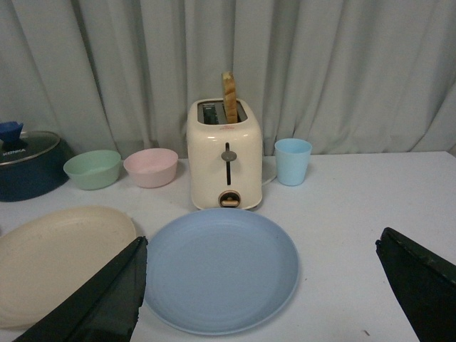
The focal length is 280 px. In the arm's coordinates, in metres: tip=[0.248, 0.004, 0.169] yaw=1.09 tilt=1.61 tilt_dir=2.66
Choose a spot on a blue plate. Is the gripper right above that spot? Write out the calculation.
Blue plate: at (221, 269)
Where the gripper would land: below the image
Gap right in the image ≈ -0.025 m
Gap up in the image ≈ 0.224 m
Image right, in the arm's axes = (cos(yaw), sin(yaw)) = (cos(1.09), sin(1.09)) = (0.462, 0.887)
Image up, in the arm's axes = (-sin(yaw), cos(yaw)) = (-0.887, 0.462)
Move = gap right × image right + gap up × image up = -0.025 × (0.462, 0.887) + 0.224 × (-0.887, 0.462) = (-0.210, 0.081) m
Goal = tip + move = (0.248, 0.004) + (-0.210, 0.081) = (0.038, 0.085) m
Length of the move = √((-0.210)² + 0.081²) = 0.225 m
Lined up (within 0.02 m)? 0.225 ≥ 0.02, so no
